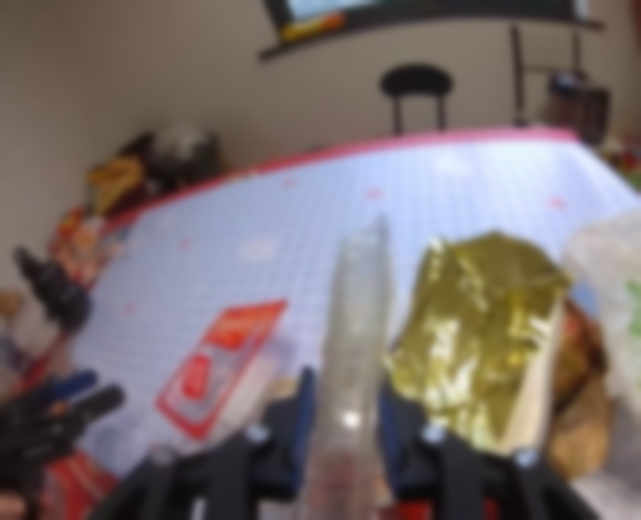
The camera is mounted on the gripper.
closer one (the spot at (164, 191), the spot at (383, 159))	the spot at (383, 159)
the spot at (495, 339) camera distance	151 millimetres
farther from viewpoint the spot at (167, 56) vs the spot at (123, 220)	the spot at (167, 56)
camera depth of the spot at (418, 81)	847 millimetres
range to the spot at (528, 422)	122 millimetres
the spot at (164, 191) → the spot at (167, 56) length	630 millimetres
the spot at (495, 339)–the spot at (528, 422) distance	51 millimetres
